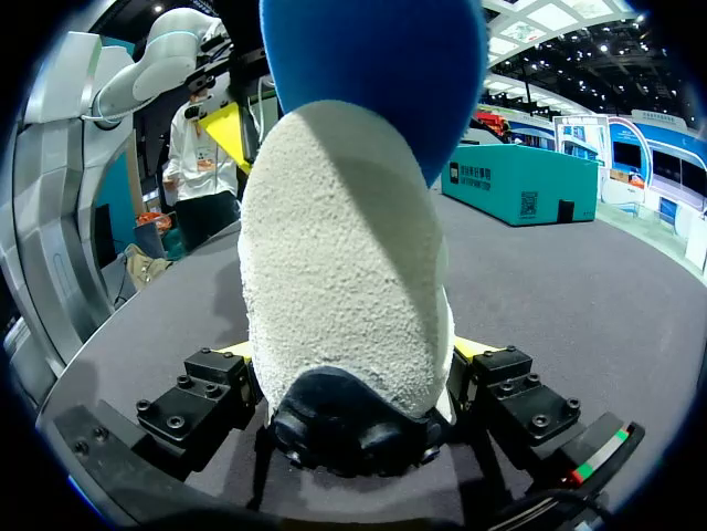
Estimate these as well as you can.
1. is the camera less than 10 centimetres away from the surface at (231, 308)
no
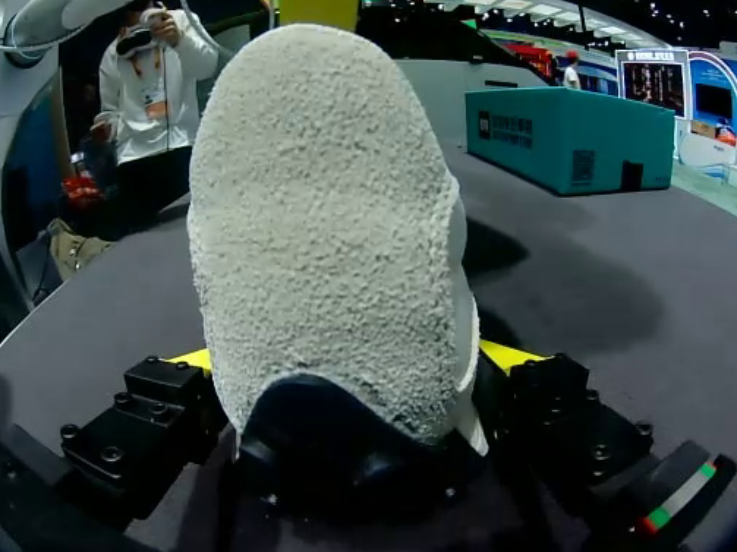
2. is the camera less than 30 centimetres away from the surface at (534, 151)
no
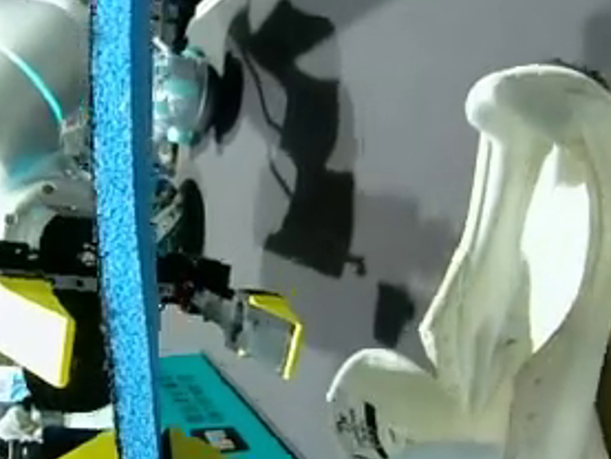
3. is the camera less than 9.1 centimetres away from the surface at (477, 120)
no
